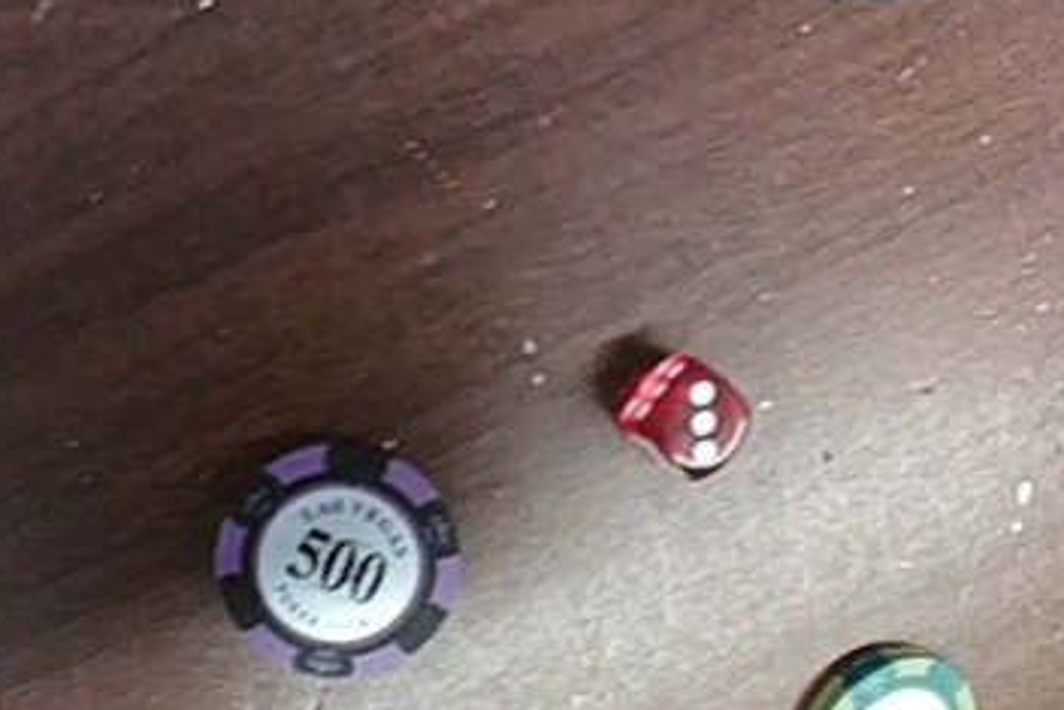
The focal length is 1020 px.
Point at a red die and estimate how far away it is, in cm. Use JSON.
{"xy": [681, 409], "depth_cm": 15.9}
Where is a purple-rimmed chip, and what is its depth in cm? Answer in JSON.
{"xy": [340, 569], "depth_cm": 16.1}
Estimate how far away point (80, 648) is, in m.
0.16
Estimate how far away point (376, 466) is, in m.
0.16
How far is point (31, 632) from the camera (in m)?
0.16
